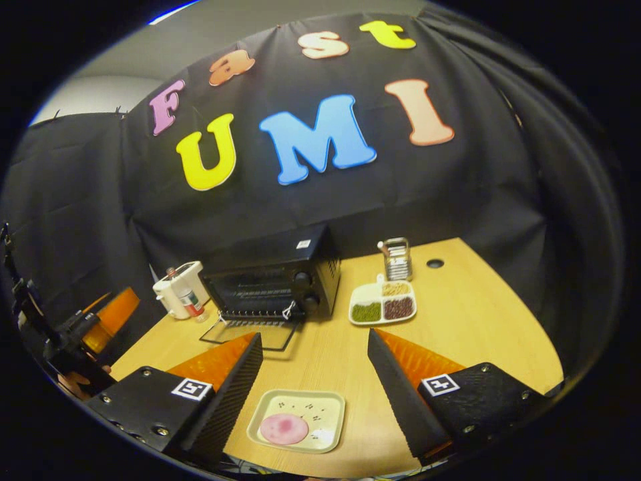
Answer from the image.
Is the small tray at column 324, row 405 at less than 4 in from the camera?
no

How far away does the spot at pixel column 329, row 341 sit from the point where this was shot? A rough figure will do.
approximately 43 cm

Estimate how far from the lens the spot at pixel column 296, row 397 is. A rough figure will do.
approximately 29 cm

